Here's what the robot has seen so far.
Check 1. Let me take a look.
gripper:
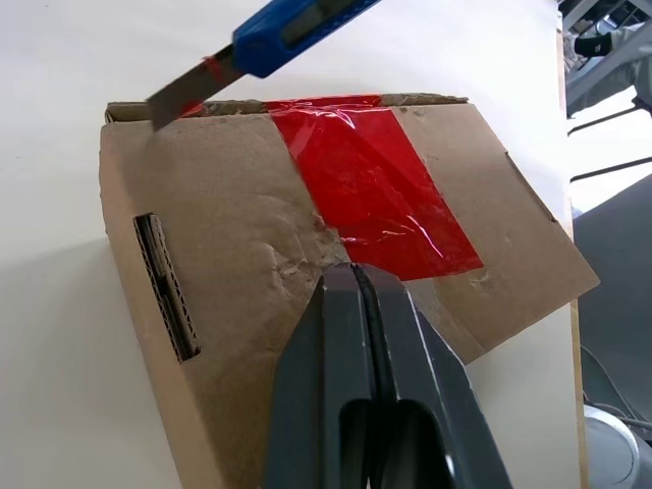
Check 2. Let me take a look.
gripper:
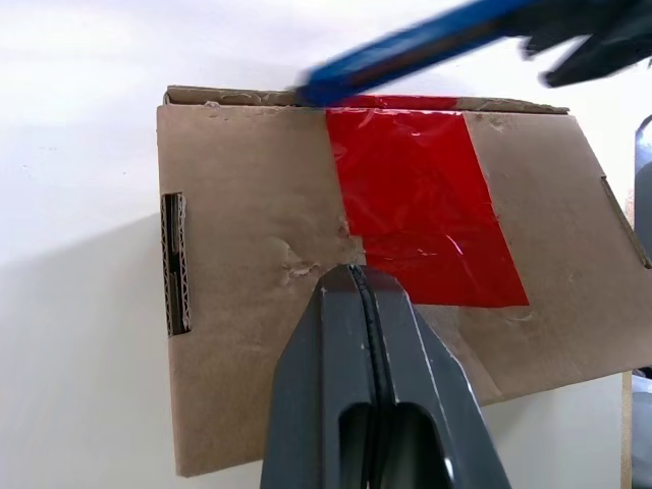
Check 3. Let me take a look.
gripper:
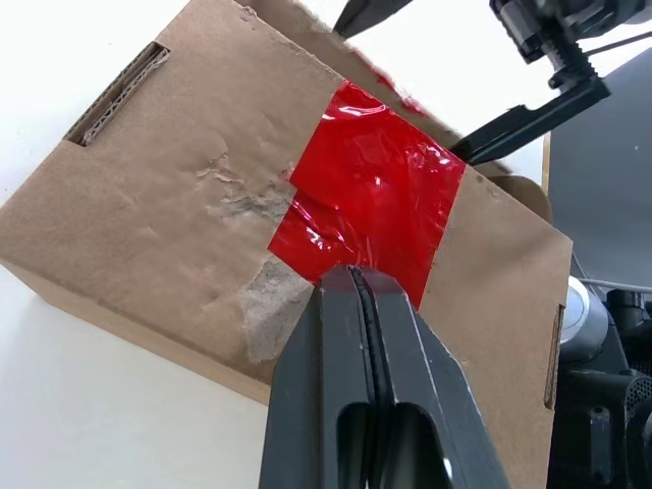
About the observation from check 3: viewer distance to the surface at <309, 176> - 11.7 cm.
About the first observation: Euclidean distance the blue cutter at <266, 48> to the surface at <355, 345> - 8.7 cm.
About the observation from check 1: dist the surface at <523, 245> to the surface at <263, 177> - 9.7 cm.
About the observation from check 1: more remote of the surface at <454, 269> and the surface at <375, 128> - The surface at <375, 128>.
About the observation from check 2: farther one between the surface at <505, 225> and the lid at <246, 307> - The surface at <505, 225>.
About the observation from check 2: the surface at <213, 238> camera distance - 10.4 cm.
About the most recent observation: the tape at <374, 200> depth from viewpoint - 12.6 cm.
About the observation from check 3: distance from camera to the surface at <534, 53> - 15.5 cm.
